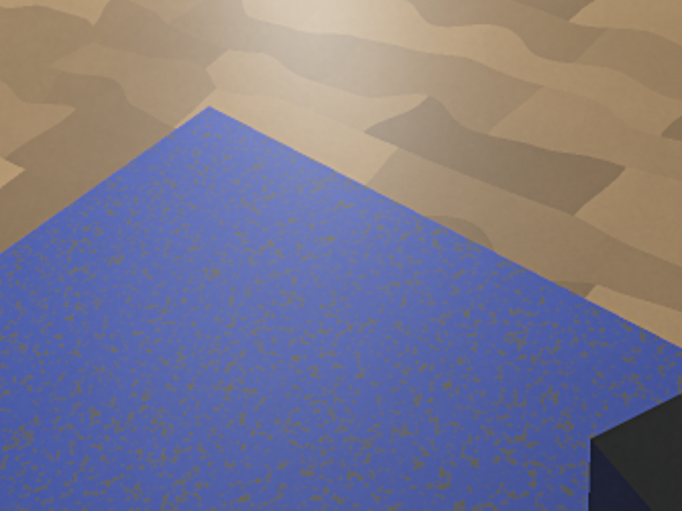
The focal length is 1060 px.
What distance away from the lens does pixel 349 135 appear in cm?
28.8

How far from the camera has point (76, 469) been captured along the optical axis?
221 mm

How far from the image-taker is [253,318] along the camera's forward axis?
0.803 feet

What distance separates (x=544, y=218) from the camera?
0.26 metres

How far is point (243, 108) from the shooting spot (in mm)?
304

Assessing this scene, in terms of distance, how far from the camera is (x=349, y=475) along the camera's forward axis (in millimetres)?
212

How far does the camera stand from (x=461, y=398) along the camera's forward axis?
222 millimetres

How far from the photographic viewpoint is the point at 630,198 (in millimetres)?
257
